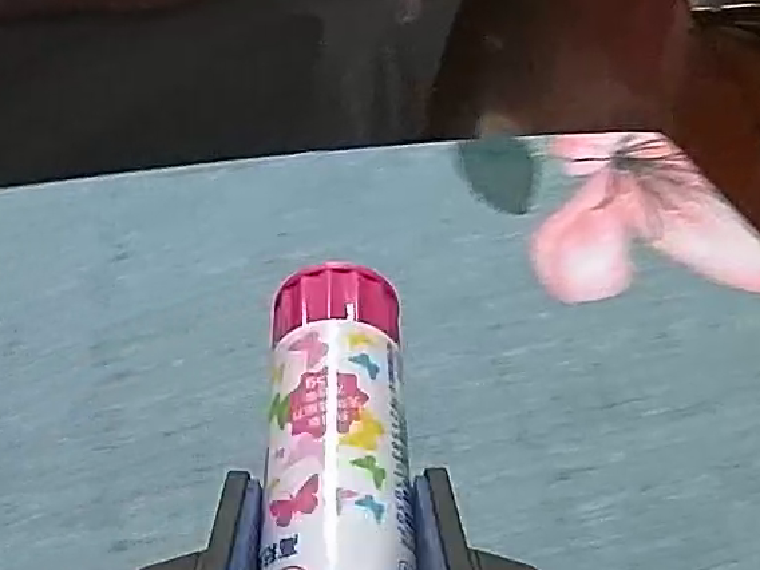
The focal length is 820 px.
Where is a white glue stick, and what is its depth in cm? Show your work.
Location: (335, 531)
Edges: (262, 525), (412, 525)
Size in the image = 412 - 262 = 150 px
Physical size ≈ 2.0 cm
Depth = focal length * physical size / size in the image = 820 * 2.0 / 150 = 10.9 cm
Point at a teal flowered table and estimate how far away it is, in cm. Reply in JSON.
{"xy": [24, 383], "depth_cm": 30.3}
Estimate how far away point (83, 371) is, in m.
0.309
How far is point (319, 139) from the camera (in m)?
0.648
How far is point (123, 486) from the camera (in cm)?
26.8
